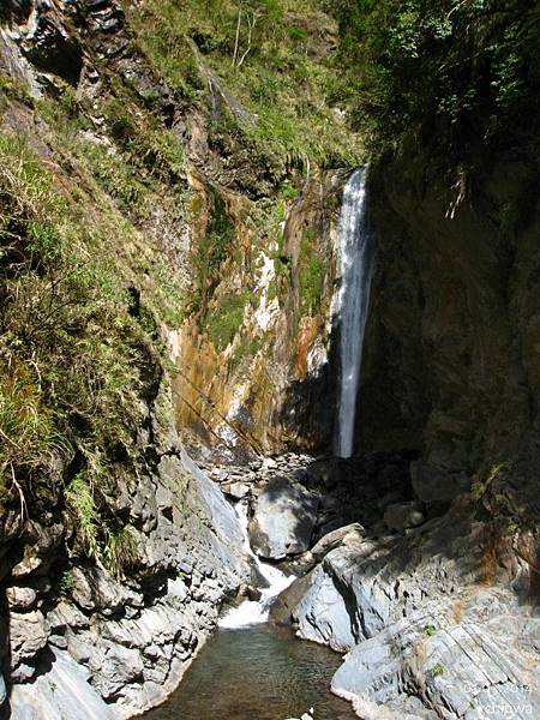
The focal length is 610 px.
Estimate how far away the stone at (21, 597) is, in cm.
412.9
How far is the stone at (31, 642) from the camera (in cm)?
410.5
